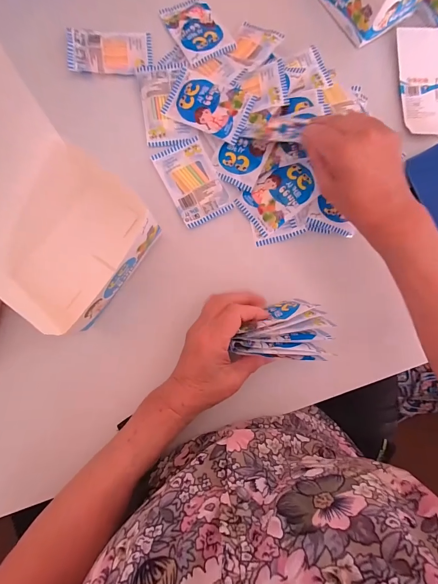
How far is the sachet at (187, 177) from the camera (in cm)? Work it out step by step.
Endpoints: (170, 146), (209, 220)
Actual size ~ 10.4 cm
Size in the image = sqrt((209 - 170)**2 + (220 - 146)**2) = 84 px
Focal length ~ 300 px
Depth = focal length * actual size / size in the image = 300 * 10.4 / 84 = 37.1 cm
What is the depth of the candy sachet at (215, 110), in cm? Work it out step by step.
Endpoints: (172, 87), (247, 121)
Actual size ~ 10.0 cm
Size in the image = sqrt((247 - 172)**2 + (121 - 87)**2) = 82 px
Depth = focal length * actual size / size in the image = 300 * 10.0 / 82 = 36.6 cm
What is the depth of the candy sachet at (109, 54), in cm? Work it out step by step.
Endpoints: (66, 50), (152, 55)
Actual size ~ 10.9 cm
Size in the image = sqrt((152 - 66)**2 + (55 - 50)**2) = 86 px
Depth = focal length * actual size / size in the image = 300 * 10.9 / 86 = 38.0 cm
